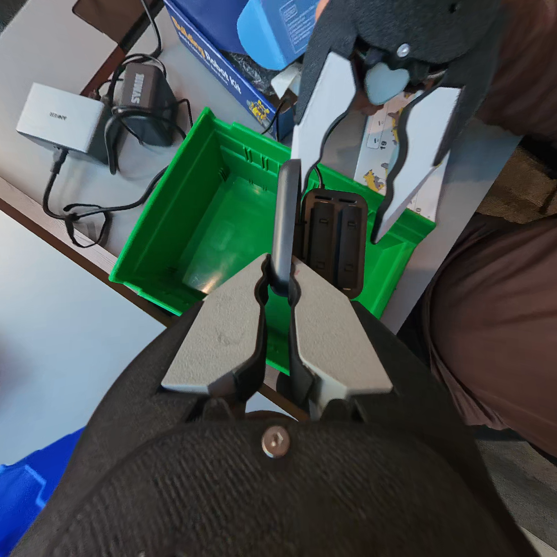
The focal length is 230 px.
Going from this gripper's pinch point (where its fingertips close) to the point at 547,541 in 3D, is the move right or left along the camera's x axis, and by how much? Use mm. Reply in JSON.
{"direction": "right", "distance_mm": 1129}

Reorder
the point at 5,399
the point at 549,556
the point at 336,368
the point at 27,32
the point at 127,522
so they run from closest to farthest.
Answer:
the point at 127,522
the point at 336,368
the point at 5,399
the point at 27,32
the point at 549,556

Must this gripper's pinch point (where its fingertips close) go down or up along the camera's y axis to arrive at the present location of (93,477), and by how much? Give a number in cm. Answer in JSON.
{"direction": "down", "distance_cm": 5.6}

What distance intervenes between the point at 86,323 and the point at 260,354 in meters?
0.289

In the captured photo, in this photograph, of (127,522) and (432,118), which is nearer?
(127,522)

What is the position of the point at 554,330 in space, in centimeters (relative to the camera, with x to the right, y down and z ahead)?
(32.9, 6.3, 27.9)

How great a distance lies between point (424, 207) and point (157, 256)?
382 mm

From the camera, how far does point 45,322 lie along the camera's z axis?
268mm

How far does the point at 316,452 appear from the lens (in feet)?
0.158

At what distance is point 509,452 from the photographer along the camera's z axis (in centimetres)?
100.8

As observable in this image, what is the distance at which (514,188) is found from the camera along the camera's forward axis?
1050 mm

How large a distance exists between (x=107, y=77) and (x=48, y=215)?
23.2 centimetres

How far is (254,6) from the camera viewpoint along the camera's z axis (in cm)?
20.2

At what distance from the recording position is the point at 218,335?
0.260 feet

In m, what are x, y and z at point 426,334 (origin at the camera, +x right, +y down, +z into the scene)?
(0.270, 0.101, 0.427)

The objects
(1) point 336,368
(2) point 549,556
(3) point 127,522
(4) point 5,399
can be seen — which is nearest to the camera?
(3) point 127,522

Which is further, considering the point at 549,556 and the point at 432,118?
the point at 549,556

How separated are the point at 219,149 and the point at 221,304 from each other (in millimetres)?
283

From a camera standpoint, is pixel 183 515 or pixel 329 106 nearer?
pixel 183 515

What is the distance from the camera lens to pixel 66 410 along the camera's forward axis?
10.31 inches

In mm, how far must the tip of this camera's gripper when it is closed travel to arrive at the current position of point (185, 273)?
233

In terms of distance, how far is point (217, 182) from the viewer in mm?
340

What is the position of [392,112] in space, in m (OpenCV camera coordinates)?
(0.168, -0.245, 0.345)

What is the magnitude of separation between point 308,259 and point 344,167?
26.4 cm

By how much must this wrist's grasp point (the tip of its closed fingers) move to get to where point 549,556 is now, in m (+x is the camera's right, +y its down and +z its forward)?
(1.129, 1.170, 0.819)

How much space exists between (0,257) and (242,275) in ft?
1.138

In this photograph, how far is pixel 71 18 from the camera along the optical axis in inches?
14.38
